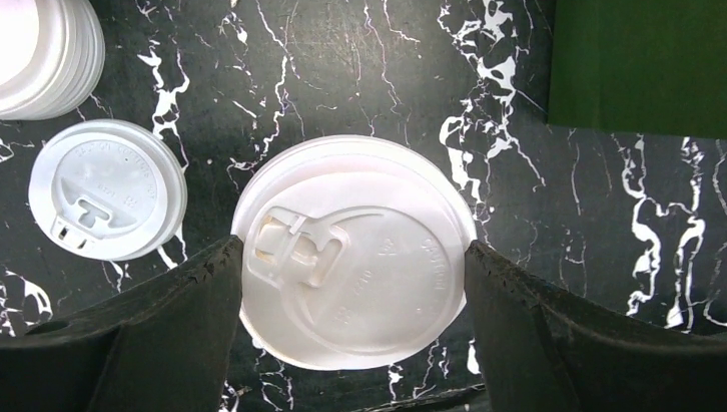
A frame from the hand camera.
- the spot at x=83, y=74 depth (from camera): 24.2 cm
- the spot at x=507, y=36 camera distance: 28.9 cm
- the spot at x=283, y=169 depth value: 13.9 cm
